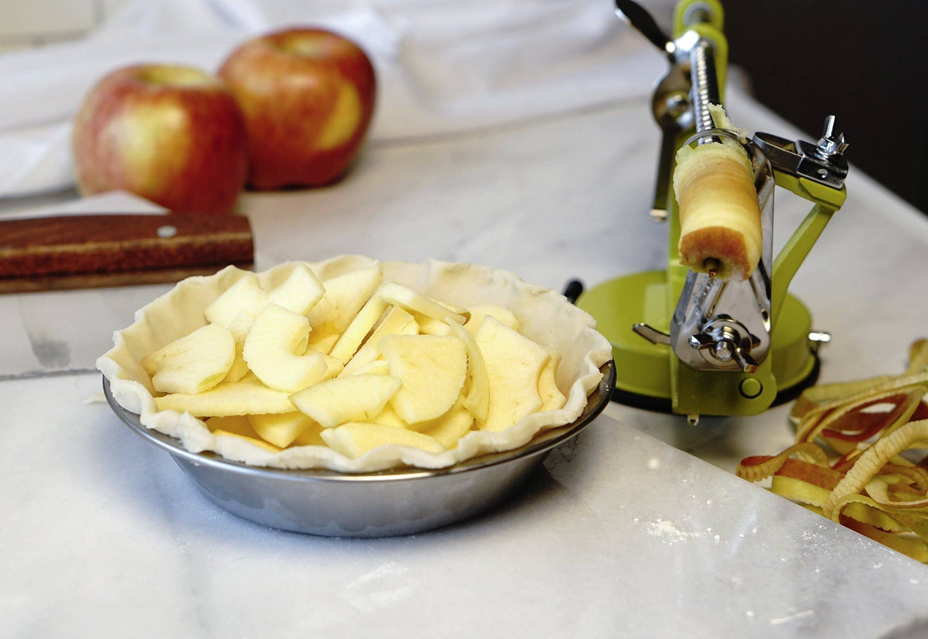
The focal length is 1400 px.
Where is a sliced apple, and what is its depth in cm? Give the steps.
Position in the image: (229, 401)
Edge pixels: (155, 402), (289, 397)
Size in the image = sqrt((289 - 155)**2 + (402 - 397)**2) = 134 px
Real size ~ 6.0 cm
Distance = focal length * real size / size in the image = 1400 * 6.0 / 134 = 62.7 cm
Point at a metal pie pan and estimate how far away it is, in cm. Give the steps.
Position in the image: (367, 490)
Edge pixels: (140, 435), (608, 402)
Size in the image = sqrt((608 - 140)**2 + (435 - 402)**2) = 469 px
Real size ~ 20.7 cm
Distance = focal length * real size / size in the image = 1400 * 20.7 / 469 = 61.8 cm
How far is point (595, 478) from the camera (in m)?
0.69
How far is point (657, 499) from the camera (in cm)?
66.7
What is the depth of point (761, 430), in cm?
81.4
